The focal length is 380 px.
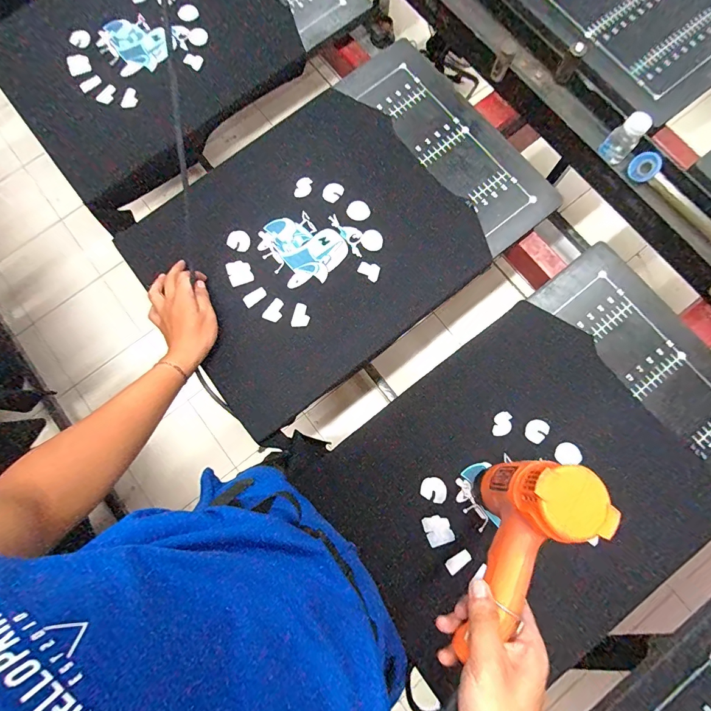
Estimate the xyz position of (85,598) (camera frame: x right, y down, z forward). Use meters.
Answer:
(-0.212, 0.191, 0.303)

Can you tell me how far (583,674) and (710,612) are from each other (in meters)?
0.190

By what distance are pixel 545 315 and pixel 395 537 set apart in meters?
0.388

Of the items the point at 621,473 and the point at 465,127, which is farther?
the point at 465,127

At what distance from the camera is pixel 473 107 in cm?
65.0

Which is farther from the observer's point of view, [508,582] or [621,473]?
[621,473]

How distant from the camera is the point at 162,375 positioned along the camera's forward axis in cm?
48.8

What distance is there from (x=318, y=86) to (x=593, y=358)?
69.5 centimetres

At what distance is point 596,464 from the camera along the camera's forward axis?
0.539 metres

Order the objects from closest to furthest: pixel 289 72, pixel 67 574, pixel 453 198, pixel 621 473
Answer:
pixel 67 574
pixel 621 473
pixel 453 198
pixel 289 72

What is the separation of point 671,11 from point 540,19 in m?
0.250

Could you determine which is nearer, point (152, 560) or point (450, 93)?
point (152, 560)

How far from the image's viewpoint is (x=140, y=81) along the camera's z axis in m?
0.675

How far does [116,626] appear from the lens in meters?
0.312

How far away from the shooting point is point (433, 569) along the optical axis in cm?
51.5

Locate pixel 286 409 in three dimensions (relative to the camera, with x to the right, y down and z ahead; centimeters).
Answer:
(-10.3, 8.1, 57.6)

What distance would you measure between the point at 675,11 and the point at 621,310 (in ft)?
1.848

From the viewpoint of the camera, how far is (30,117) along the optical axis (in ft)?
1.899

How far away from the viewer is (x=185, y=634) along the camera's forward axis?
0.337 meters

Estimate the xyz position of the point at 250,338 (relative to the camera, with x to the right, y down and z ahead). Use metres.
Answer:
(-0.160, -0.025, 0.586)

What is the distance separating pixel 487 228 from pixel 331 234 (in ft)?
0.799

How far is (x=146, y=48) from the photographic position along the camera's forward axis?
687mm

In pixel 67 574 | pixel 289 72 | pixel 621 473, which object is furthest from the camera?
pixel 289 72
